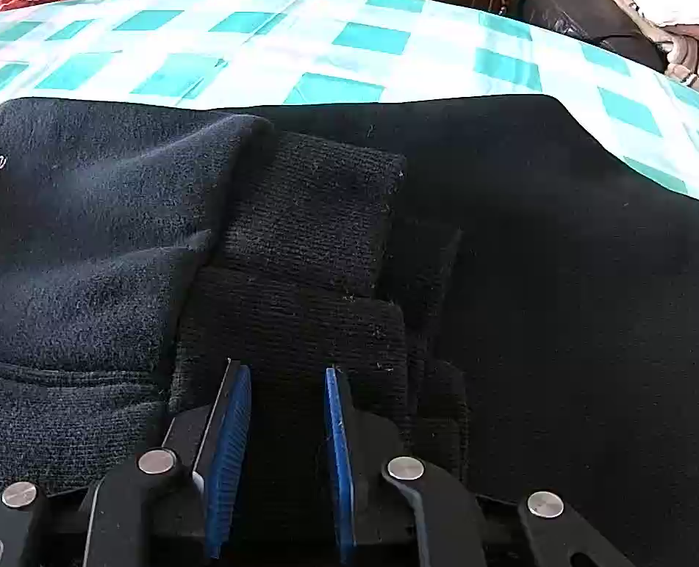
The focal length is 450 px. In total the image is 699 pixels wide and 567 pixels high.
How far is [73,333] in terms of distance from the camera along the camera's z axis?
0.12m

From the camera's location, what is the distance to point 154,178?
158mm

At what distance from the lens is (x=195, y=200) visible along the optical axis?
5.96 inches

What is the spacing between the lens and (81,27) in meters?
0.37

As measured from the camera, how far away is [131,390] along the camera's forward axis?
11.5 centimetres

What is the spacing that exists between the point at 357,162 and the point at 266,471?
10.8cm

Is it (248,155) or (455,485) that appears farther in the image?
(248,155)

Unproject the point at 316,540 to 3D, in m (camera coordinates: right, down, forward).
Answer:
(-0.007, 0.065, 0.102)

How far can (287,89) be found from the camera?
0.28 m

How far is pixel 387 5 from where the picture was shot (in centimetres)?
39.2

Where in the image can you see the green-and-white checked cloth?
(226,40)

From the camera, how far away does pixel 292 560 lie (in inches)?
3.88

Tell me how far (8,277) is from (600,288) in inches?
9.41

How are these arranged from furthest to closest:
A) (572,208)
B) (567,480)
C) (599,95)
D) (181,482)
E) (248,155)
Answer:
1. (599,95)
2. (572,208)
3. (248,155)
4. (567,480)
5. (181,482)

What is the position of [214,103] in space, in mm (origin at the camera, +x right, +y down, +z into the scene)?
(-84, -115, 263)

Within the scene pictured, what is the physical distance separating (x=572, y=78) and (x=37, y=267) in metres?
0.41

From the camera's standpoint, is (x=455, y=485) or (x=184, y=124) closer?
(x=455, y=485)

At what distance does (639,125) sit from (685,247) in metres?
0.17
